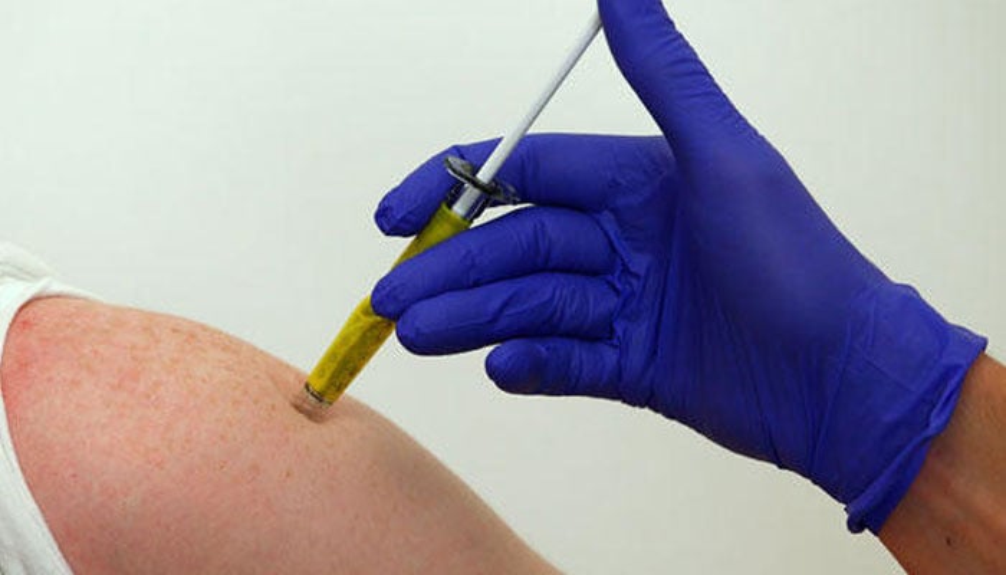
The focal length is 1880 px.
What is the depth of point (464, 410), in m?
0.688
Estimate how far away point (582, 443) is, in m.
0.697
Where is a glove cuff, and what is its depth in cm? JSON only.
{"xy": [890, 401], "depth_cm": 52.6}
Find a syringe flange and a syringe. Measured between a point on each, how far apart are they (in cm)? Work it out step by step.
Syringe flange: pixel (476, 187), depth ~ 52.3 cm
Syringe: pixel (434, 233), depth ~ 54.2 cm
Offset across the image ~ 1.7 cm
Depth offset = 54.2 - 52.3 = 1.9 cm
Total distance = sqrt(offset across the image**2 + depth offset**2) = sqrt(1.7**2 + 1.9**2) = 2.5 cm
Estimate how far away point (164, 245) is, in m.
0.656
